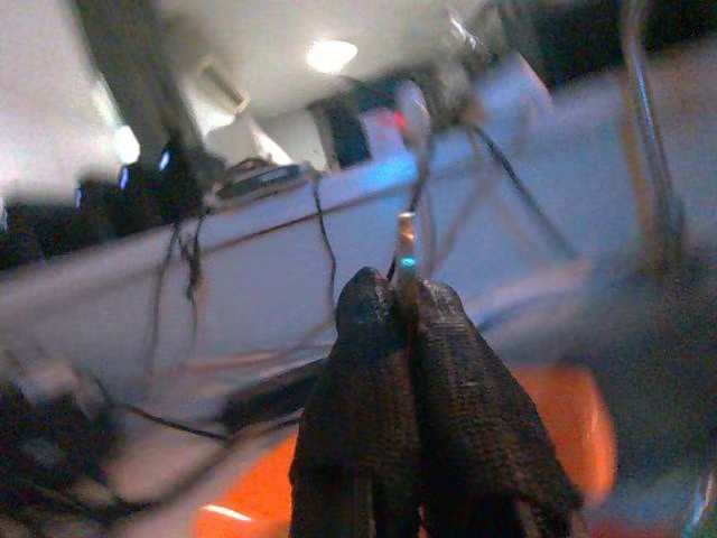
As far as I can tell, pixel x=400, y=107 is five hundred thirty-seven millimetres from the camera.
Along the camera's viewing axis, pixel x=561, y=233 is five hundred twenty millimetres out.
The distance between the lens and pixel x=646, y=93 is four hundred sixty-one millimetres.
The camera is separated from pixel x=408, y=193 by four hundred ninety-seven millimetres.
Seen from the camera, pixel x=631, y=240 lies at a depth of five hundred nineteen millimetres.
As far as I can tell, pixel x=329, y=214 is five hundred eight millimetres from the camera.
Measured from the camera, pixel x=376, y=117 is five hundred fifty-two millimetres away.
